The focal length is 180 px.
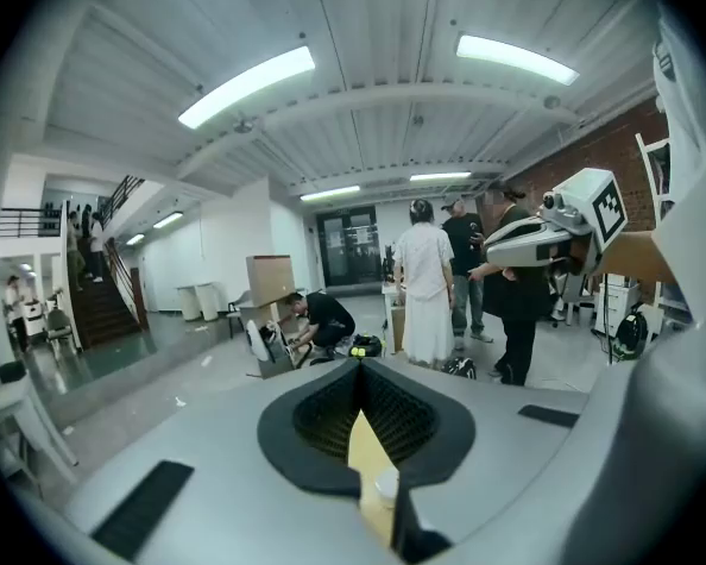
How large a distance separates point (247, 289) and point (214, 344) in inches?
47.20

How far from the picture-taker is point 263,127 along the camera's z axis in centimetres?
150.5

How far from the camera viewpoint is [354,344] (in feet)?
5.243

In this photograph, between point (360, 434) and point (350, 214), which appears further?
point (350, 214)

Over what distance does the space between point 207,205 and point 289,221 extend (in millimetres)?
1963

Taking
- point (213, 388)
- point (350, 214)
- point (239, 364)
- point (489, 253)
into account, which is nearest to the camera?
point (489, 253)

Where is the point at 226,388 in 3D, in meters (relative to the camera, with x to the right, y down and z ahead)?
(-1.356, 1.157, 1.559)

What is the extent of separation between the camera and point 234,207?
3073 millimetres

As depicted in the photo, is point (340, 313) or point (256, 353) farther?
point (340, 313)

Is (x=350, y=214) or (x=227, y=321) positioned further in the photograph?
(x=350, y=214)

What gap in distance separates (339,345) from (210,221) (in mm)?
3810

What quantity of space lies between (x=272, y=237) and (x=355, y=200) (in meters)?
2.564

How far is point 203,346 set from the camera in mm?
2400

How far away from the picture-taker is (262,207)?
9.844 feet

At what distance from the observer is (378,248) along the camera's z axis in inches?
191.97

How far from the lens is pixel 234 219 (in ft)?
10.187

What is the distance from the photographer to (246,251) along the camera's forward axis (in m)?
3.161

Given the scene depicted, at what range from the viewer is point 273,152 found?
227.5cm

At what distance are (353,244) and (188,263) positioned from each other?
13.994 feet

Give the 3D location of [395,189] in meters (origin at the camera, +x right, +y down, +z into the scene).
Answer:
(1.033, -2.261, 3.996)

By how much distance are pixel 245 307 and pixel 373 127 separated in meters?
3.024

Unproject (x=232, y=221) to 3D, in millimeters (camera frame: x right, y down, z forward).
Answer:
(-2445, -1204, 3118)

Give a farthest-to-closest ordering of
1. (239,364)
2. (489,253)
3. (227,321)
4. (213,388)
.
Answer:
(227,321), (239,364), (213,388), (489,253)
